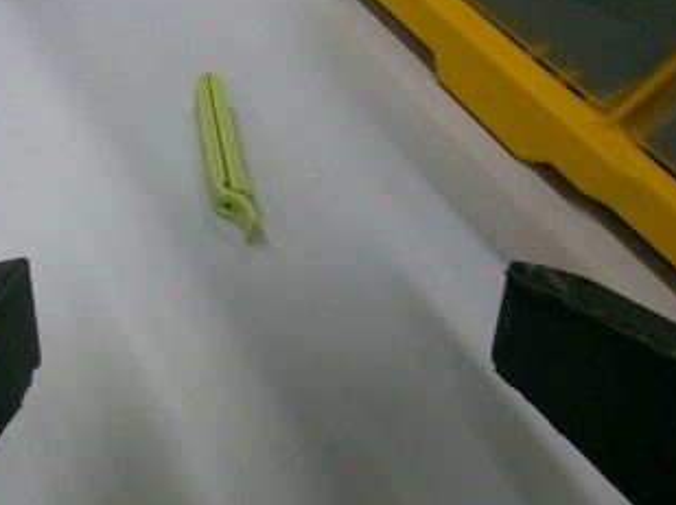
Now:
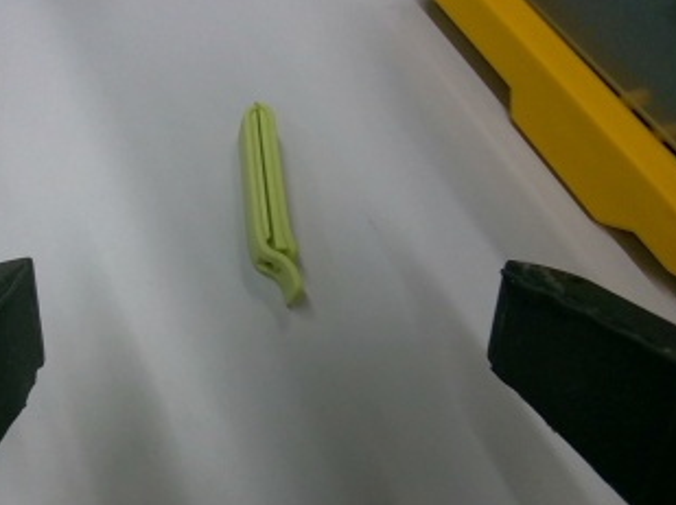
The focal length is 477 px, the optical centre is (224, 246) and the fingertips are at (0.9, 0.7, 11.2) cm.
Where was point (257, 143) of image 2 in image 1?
[209, 105]
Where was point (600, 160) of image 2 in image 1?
[516, 105]
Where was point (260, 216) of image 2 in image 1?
[216, 163]
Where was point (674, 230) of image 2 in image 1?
[581, 155]
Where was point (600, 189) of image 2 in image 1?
[519, 129]
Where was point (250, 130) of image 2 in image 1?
[203, 95]
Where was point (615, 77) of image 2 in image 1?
[520, 35]
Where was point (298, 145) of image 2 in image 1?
[248, 110]
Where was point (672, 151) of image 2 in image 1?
[574, 91]
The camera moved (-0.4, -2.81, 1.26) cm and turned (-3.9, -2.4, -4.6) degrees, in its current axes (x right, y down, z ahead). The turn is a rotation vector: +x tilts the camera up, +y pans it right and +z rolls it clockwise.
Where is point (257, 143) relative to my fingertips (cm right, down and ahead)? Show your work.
In image 1: (209, 105)
Lens distortion: small
With the camera's turn undone = (209, 105) rotated by (3.9, 2.4, 4.6) degrees = (242, 69)
Shift in y = 69 - 143 = -74 px
Pixels from centre = 69 - 246 = -177 px
Depth = (focal length · move down - pixels from centre · move ahead) / shift = (477 · (-2.81) - (-177) · 1.26) / (-74) = (-1340.37 - (-223.02)) / (-74) = -1117.35 / (-74) = 15.1 cm
Right of the camera = (x - centre x) · depth / focal length = (257 - 224) · 15.1 / 477 = 1.0 cm
Down from the camera = (y - centre y) · depth / focal length = (143 - 246) · 15.1 / 477 = -3.3 cm
Offset = (right, down, depth) - fingertips = (1.0, -3.3, 15.1) - (0.9, 0.7, 11.2) = (0.1, -4.0, 3.9) cm
Would the fingertips close on that exact spot? no
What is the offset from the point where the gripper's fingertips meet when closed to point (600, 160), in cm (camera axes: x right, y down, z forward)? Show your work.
In image 1: (516, 105)
Lens distortion: small
With the camera's turn undone = (516, 105) rotated by (3.9, 2.4, 4.6) degrees = (563, 91)
Shift in y = 91 - 160 = -69 px
Pixels from centre = 91 - 246 = -155 px
Depth = (focal length · move down - pixels from centre · move ahead) / shift = (477 · (-2.81) - (-155) · 1.26) / (-69) = (-1340.37 - (-195.3)) / (-69) = -1145.07 / (-69) = 16.6 cm
Right of the camera ≈ 13.3 cm
Down from the camera ≈ -3.0 cm
Offset = (right, down, depth) - fingertips = (13.3, -3.0, 16.6) - (0.9, 0.7, 11.2) = (12.4, -3.7, 5.4) cm
Would the fingertips close on that exact spot? no
